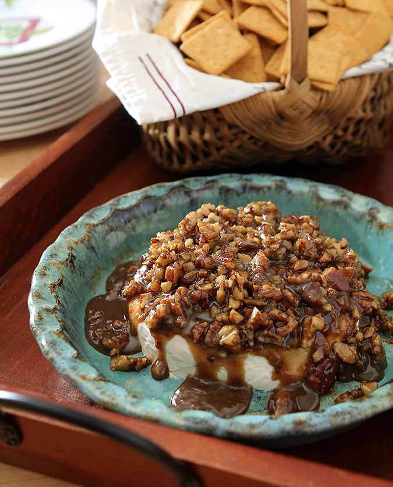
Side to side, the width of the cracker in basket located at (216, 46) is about 2.0 in.
